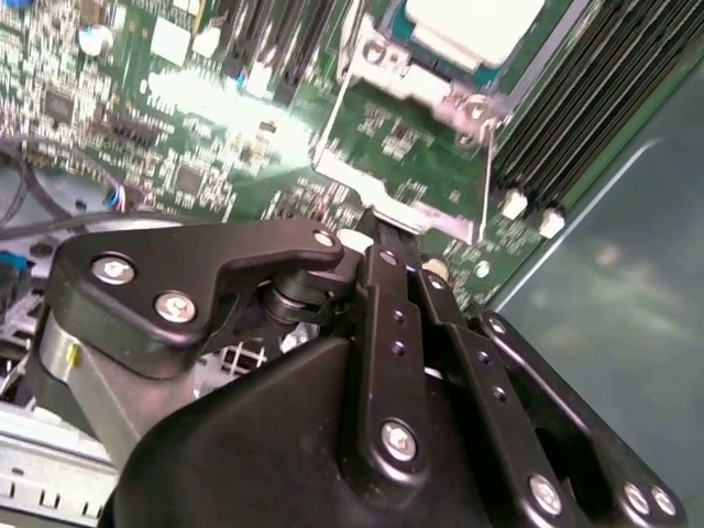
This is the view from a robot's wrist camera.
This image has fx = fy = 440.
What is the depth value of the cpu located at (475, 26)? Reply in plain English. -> The camera is 15.5 cm from the cpu located at (475, 26).
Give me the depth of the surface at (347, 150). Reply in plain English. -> Depth: 18.9 cm.
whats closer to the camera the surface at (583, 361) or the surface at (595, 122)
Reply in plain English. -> The surface at (595, 122), it seems.
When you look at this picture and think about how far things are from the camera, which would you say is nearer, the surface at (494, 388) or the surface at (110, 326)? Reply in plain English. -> The closer one is the surface at (110, 326).
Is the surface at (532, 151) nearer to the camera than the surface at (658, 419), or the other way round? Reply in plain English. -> The surface at (532, 151), it seems.
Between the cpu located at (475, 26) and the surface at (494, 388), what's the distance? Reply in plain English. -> Estimated: 13.1 cm.
